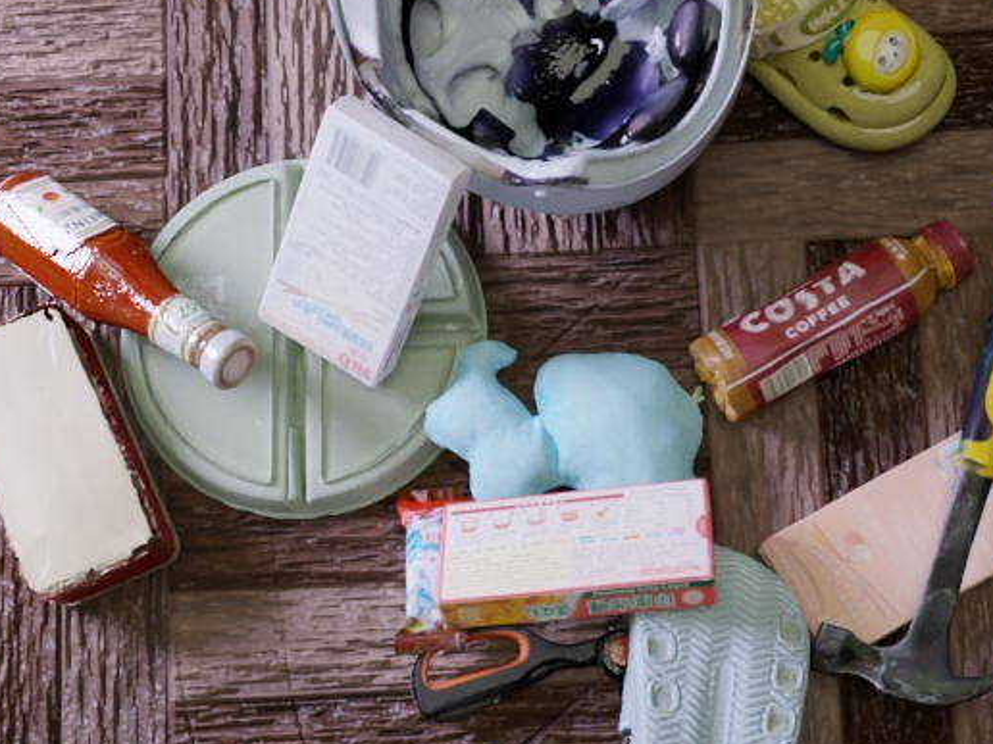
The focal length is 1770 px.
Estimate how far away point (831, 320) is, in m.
1.036
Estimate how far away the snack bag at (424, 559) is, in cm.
105.0
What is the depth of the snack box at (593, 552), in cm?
100.4
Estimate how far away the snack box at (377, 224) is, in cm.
101.5
